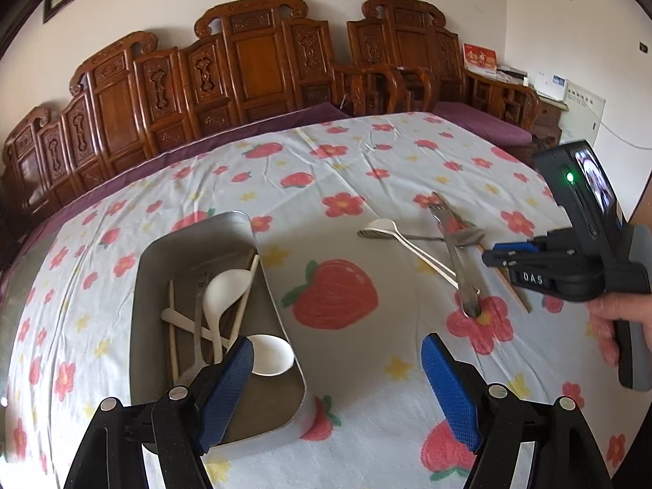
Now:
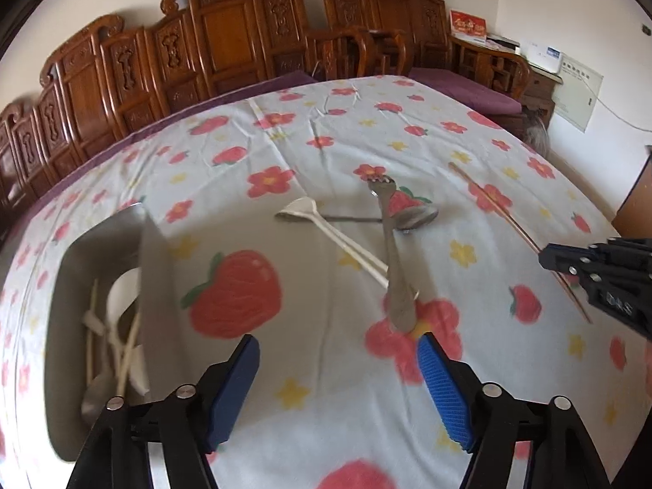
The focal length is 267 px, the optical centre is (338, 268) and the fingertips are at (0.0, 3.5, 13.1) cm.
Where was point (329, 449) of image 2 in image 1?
[432, 410]
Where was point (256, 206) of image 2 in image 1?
[337, 224]
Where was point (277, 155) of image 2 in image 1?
[343, 183]
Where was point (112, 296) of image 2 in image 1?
[213, 293]
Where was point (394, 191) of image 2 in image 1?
[449, 217]
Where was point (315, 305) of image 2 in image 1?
[406, 301]
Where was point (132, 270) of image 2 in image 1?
[233, 270]
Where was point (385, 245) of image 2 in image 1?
[450, 257]
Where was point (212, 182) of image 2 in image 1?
[287, 202]
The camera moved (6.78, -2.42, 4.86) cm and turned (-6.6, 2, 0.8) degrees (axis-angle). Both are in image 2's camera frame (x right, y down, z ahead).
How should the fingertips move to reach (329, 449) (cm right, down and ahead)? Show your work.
In image 1: (432, 410)
Lens distortion: too large to triangulate
Depth ≈ 12.9 cm
Right of the camera ≈ -0.5 cm
Down from the camera ≈ 10.4 cm
Offset = (right, down, depth) − fingertips = (-0.5, 10.4, 12.9) − (0.0, 3.5, 13.1) = (-0.5, 6.9, -0.2) cm
Between the fingers? no
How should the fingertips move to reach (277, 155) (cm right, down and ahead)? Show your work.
In image 1: (343, 183)
Lens distortion: too large to triangulate
Depth ≈ 30.4 cm
Right of the camera ≈ -7.6 cm
Down from the camera ≈ -14.1 cm
Offset = (right, down, depth) − fingertips = (-7.6, -14.1, 30.4) − (0.0, 3.5, 13.1) = (-7.6, -17.6, 17.3) cm
Between the fingers? no
